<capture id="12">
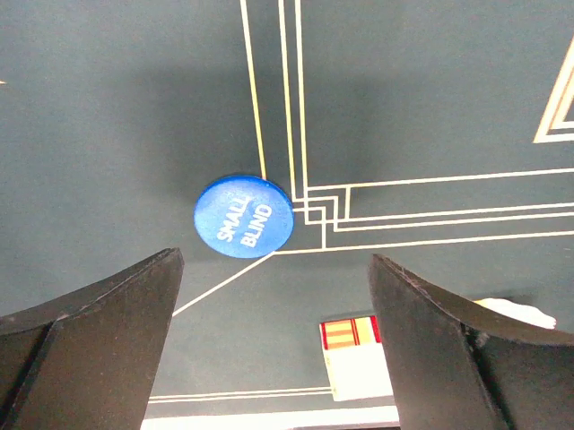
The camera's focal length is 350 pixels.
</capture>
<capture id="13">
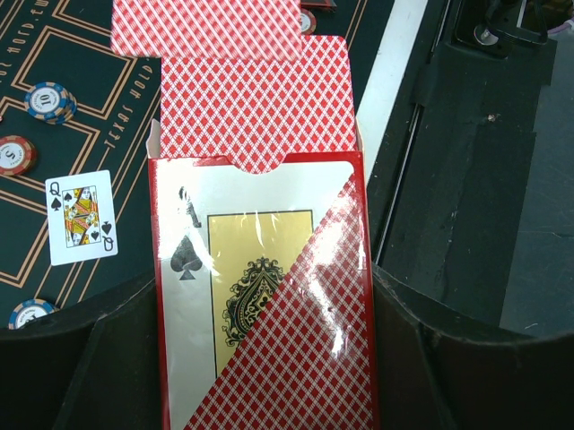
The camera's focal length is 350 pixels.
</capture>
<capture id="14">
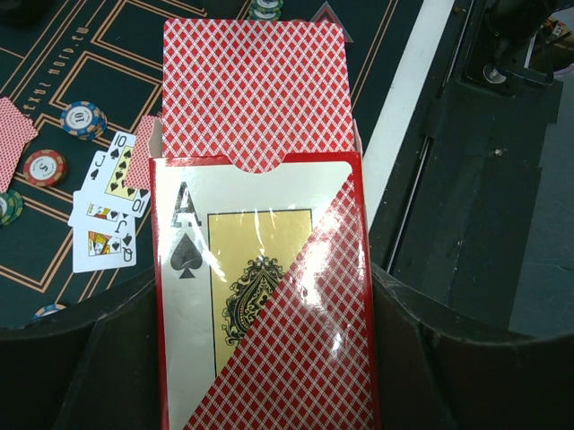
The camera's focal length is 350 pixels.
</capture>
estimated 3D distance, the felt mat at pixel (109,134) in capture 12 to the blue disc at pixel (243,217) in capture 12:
0.07 m
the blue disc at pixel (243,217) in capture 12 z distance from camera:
0.17 m
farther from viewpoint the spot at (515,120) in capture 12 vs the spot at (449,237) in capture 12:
the spot at (449,237) in capture 12
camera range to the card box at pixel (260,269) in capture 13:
0.10 m
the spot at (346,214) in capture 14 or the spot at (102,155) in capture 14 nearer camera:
the spot at (346,214) in capture 14
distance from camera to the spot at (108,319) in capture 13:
0.08 m
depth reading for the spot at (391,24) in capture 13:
0.42 m
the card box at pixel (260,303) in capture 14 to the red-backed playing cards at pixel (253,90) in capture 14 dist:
0.07 m
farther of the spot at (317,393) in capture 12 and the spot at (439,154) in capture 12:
the spot at (317,393) in capture 12
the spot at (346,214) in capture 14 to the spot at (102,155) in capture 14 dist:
0.36 m
